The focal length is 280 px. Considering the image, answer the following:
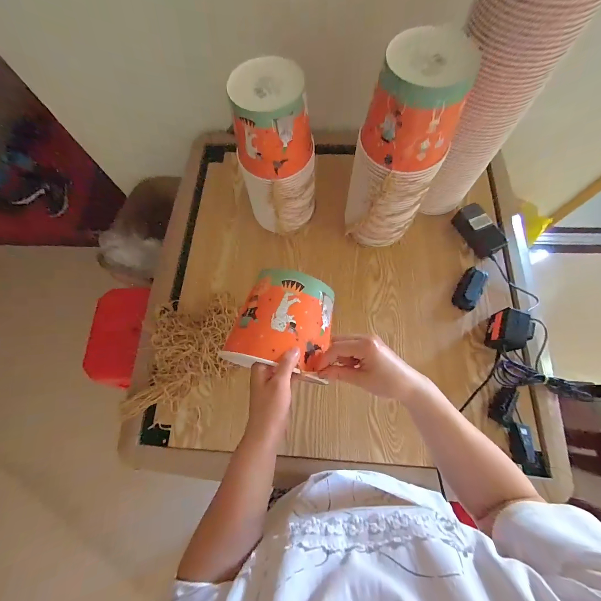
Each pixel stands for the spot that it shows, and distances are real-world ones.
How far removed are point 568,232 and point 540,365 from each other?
2159 millimetres

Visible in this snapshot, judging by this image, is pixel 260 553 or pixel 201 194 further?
pixel 201 194

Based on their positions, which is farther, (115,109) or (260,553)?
(115,109)

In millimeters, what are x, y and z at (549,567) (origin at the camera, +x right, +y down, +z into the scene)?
(202, 217, 230)

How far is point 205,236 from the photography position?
746 mm

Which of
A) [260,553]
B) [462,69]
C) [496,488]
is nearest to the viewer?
[260,553]

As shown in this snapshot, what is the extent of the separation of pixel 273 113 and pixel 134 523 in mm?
849

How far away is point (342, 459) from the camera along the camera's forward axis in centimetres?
57.4

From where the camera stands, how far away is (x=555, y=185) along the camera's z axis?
1201mm

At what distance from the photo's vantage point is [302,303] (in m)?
0.385

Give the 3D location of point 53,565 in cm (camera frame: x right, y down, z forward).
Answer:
(-41.5, 44.5, 47.6)

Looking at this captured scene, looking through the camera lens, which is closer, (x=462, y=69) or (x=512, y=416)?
(x=462, y=69)

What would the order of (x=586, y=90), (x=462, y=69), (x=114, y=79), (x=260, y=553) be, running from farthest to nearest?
(x=586, y=90) > (x=114, y=79) > (x=462, y=69) > (x=260, y=553)

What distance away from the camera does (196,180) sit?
0.814 metres

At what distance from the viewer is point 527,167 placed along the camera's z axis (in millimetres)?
1328

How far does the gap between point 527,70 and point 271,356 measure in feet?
1.967

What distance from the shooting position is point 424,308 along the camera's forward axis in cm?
66.7

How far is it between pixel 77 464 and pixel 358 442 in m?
0.550

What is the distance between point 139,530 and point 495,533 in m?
0.677

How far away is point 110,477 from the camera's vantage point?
0.591 meters

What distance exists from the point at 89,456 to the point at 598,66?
1884mm

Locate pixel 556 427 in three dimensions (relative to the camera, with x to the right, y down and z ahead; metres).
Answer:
(0.536, 0.266, 0.593)

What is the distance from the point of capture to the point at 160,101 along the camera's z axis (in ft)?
2.353
